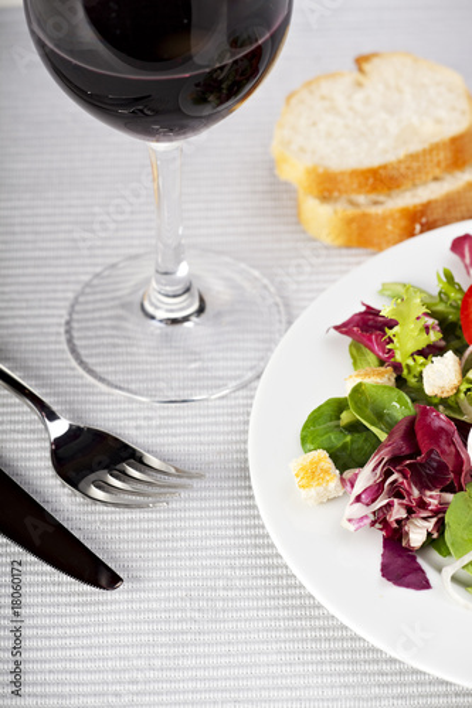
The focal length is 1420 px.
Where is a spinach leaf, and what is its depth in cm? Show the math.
Position in the image: (338, 435)
Opposite edges: (311, 414), (369, 456)
Size in the image = √((369 - 311)² + (456 - 414)²) = 72 px
True size ≈ 2.2 cm
Depth = focal length · true size / size in the image = 1420 · 2.2 / 72 = 43.4 cm
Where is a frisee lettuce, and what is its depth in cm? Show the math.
Position in the image: (410, 333)
Opposite edges: (407, 285), (414, 387)
Size in the image = √((414 - 407)² + (387 - 285)²) = 102 px
True size ≈ 3.3 cm
Depth = focal length · true size / size in the image = 1420 · 3.3 / 102 = 45.9 cm
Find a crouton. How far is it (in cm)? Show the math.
Position in the image: (316, 477)
Opposite edges: (305, 455), (328, 499)
Size in the image = √((328 - 305)² + (499 - 455)²) = 50 px
True size ≈ 1.5 cm
Depth = focal length · true size / size in the image = 1420 · 1.5 / 50 = 42.6 cm
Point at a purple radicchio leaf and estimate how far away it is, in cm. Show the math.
Position in the image: (379, 337)
Opposite edges: (336, 324), (444, 347)
Size in the image = √((444 - 336)² + (347 - 324)²) = 110 px
True size ≈ 3.7 cm
Depth = focal length · true size / size in the image = 1420 · 3.7 / 110 = 47.8 cm
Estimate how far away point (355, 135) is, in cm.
59.9
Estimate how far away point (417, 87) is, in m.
0.624
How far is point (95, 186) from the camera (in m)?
0.590
